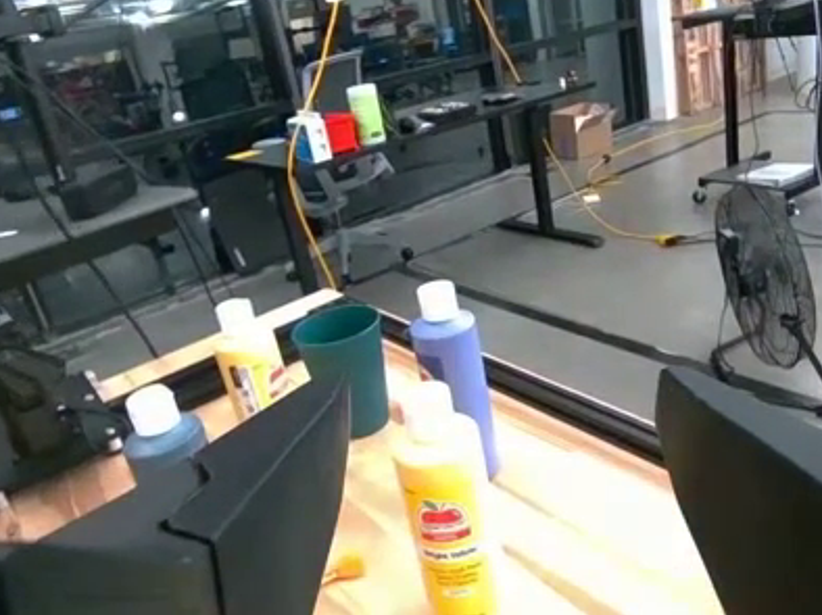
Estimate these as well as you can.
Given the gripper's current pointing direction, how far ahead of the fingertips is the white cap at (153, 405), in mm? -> 269 mm.
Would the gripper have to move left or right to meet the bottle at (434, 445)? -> Left, judging by the image.
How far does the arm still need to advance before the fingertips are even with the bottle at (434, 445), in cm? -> 21.1 cm.
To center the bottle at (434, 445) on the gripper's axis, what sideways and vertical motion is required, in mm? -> The gripper should go 20 mm left and 155 mm down.
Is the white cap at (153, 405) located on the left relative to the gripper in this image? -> Yes
